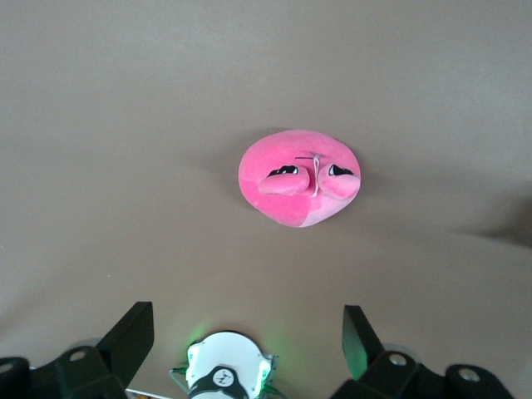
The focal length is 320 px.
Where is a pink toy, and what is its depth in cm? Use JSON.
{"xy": [298, 174], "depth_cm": 39.2}
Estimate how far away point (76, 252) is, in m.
0.666
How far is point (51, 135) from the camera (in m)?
0.593
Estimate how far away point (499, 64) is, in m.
0.496
